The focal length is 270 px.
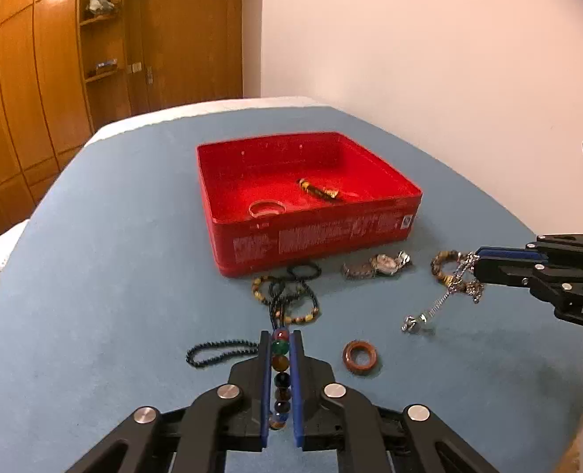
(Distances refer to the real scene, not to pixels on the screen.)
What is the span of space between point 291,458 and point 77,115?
87.65 inches

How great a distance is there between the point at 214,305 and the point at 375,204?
0.188m

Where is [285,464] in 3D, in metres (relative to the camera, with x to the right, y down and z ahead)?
(-0.002, 0.147, 0.129)

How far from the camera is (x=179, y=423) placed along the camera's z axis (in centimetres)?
6.2

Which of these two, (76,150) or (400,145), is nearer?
(400,145)

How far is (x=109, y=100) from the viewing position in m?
1.629

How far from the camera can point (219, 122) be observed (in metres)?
0.743

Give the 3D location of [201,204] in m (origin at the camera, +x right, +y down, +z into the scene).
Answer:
(-0.126, -0.048, 0.366)

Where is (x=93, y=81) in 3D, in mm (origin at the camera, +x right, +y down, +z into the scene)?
(-1437, -1233, 1368)

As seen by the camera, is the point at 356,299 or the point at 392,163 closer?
the point at 356,299

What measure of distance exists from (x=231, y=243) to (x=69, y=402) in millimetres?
210

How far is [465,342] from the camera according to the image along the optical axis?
8.15 inches

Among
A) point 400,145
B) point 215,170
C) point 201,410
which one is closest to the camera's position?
point 201,410

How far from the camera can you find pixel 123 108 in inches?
68.54

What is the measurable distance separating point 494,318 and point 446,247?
120mm

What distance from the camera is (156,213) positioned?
34.8 centimetres

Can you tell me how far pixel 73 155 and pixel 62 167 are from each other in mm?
138

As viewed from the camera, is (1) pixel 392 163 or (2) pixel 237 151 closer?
(2) pixel 237 151

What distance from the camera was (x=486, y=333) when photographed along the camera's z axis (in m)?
0.214

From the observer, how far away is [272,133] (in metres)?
0.651

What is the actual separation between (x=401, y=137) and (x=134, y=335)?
2.936 feet

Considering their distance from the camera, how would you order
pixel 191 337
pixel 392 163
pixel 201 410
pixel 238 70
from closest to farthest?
pixel 201 410 < pixel 191 337 < pixel 392 163 < pixel 238 70

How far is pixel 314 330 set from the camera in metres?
0.218
